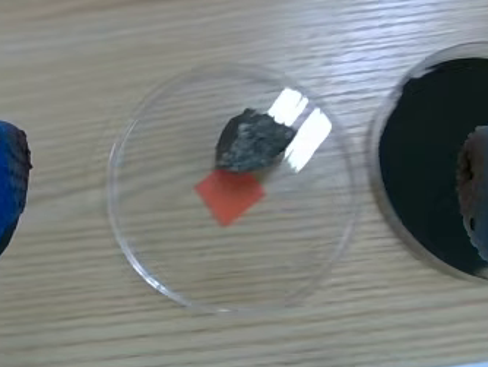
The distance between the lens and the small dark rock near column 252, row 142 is 20.5 cm.
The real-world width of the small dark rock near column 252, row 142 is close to 2.3 cm.
